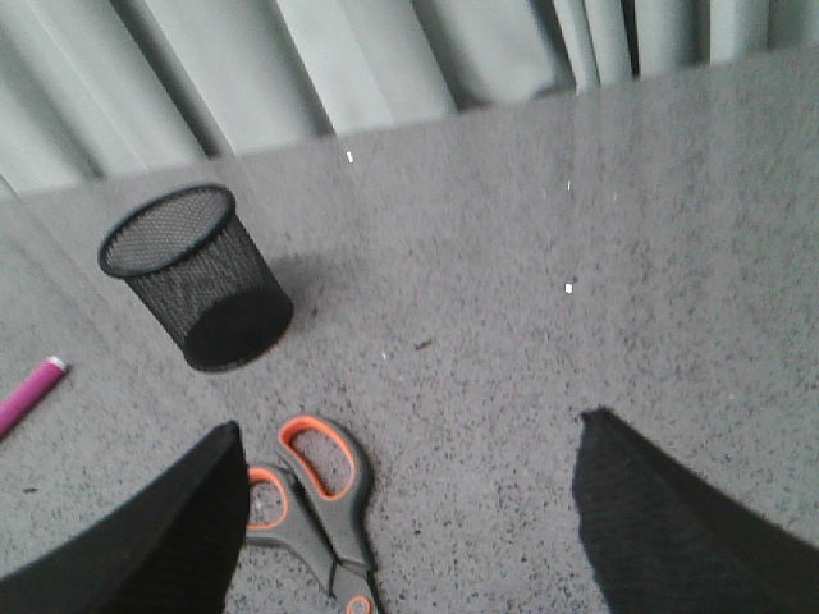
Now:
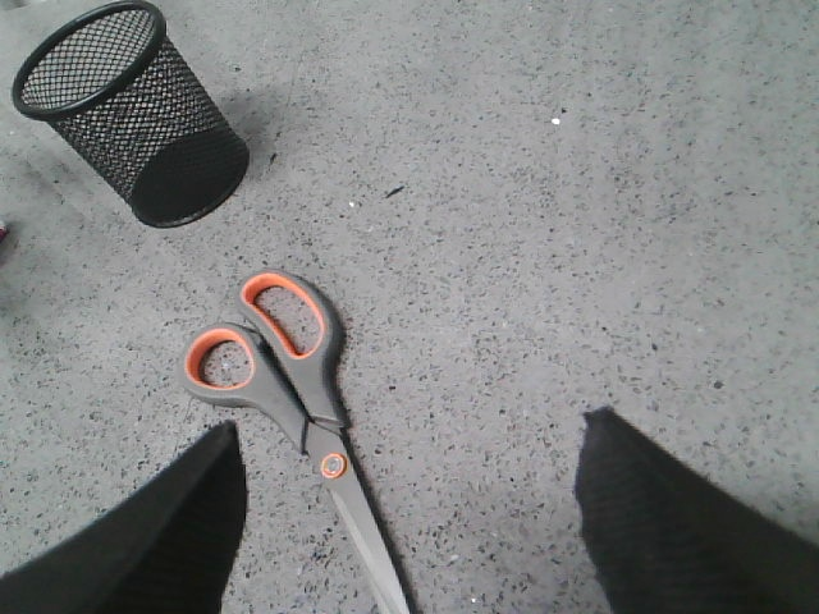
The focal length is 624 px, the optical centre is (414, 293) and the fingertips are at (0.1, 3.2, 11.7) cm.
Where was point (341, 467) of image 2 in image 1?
[366, 610]
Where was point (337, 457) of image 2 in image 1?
[362, 600]
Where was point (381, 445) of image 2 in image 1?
[406, 591]
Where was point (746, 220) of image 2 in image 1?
[746, 382]
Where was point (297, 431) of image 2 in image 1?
[325, 573]
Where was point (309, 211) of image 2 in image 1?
[344, 360]
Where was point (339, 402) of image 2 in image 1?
[367, 545]
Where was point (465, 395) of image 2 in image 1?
[487, 542]
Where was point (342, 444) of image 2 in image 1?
[368, 587]
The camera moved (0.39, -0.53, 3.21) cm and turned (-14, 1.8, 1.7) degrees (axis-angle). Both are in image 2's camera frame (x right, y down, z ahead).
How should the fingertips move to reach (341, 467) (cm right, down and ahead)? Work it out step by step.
Same point in image 1: (366, 610)
Lens distortion: small, but the point shifts too little to triangulate reliably
Estimated depth: about 26.1 cm
Right of the camera = (x - centre x) * depth / focal length = (341 - 414) * 26.1 / 624 = -3.1 cm
Down from the camera = (y - centre y) * depth / focal length = (467 - 293) * 26.1 / 624 = 7.3 cm
From the fingertips = (right, down, depth) - fingertips = (-3.1, 7.3, 26.1) - (0.1, 3.2, 11.7) = (-3.2, 4.1, 14.4) cm
Between the fingers? no
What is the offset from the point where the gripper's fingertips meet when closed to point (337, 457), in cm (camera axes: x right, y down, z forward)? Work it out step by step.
Same point in image 1: (362, 600)
Lens distortion: small, but the point shifts too little to triangulate reliably
Estimated depth: about 26.3 cm
Right of the camera = (x - centre x) * depth / focal length = (337 - 414) * 26.3 / 624 = -3.2 cm
Down from the camera = (y - centre y) * depth / focal length = (457 - 293) * 26.3 / 624 = 6.9 cm
From the fingertips = (right, down, depth) - fingertips = (-3.2, 6.9, 26.3) - (0.1, 3.2, 11.7) = (-3.3, 3.7, 14.6) cm
Between the fingers? no
